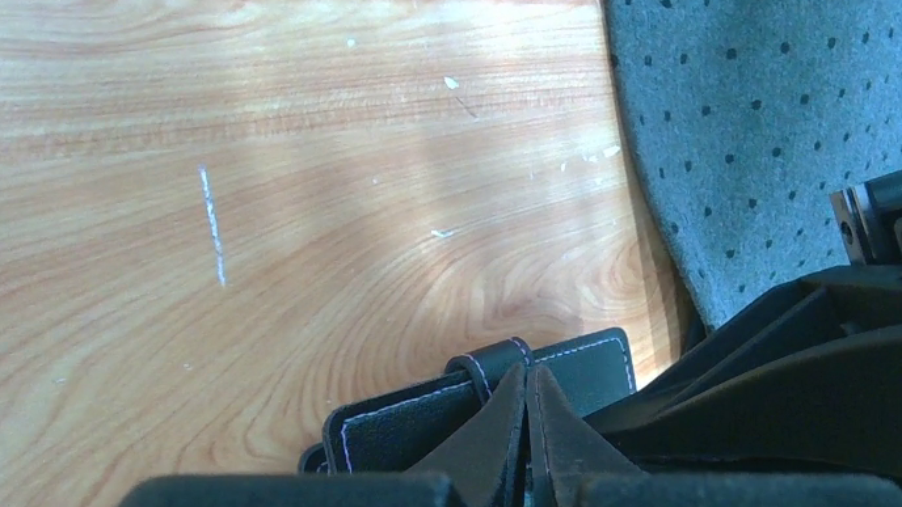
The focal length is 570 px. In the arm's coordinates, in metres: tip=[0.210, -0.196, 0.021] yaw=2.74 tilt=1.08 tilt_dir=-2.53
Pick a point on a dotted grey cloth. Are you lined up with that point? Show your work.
Dotted grey cloth: at (801, 89)
Spot straight below the gripper: (529, 375)
Gap right in the image ≈ 0.136 m
Gap up in the image ≈ 0.107 m
Image right, in the arm's axes = (cos(yaw), sin(yaw)) = (cos(2.74), sin(2.74)) = (-0.920, 0.391)
Image up, in the arm's axes = (-sin(yaw), cos(yaw)) = (-0.391, -0.920)
Move = gap right × image right + gap up × image up = 0.136 × (-0.920, 0.391) + 0.107 × (-0.391, -0.920) = (-0.167, -0.045) m
New position = tip + move = (0.210, -0.196) + (-0.167, -0.045) = (0.043, -0.241) m
Length of the move = √((-0.167)² + (-0.045)²) = 0.173 m
Lined up (within 0.02 m)? 0.173 ≥ 0.02, so no
